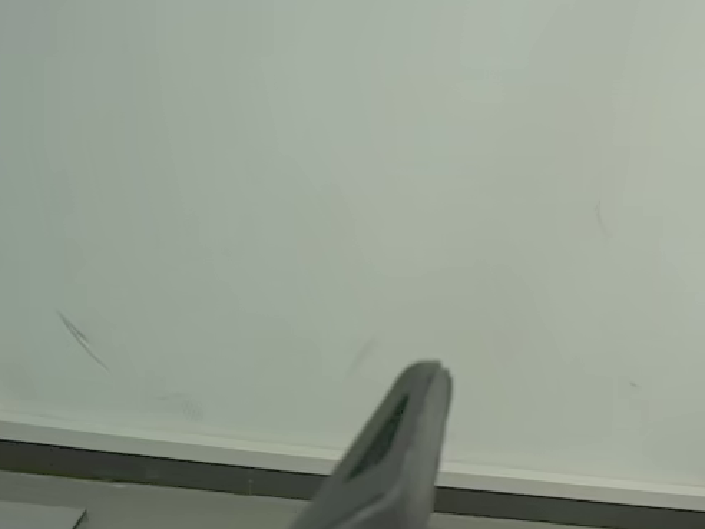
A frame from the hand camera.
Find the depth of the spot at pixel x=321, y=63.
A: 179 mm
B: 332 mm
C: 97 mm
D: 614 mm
D
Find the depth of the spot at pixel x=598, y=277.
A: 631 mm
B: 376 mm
A
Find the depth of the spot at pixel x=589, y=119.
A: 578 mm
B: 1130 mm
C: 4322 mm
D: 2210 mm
A
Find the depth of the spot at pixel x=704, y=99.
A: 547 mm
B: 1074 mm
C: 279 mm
A
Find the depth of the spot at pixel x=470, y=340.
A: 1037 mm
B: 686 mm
B
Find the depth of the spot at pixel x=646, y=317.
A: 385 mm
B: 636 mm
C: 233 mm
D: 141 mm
B
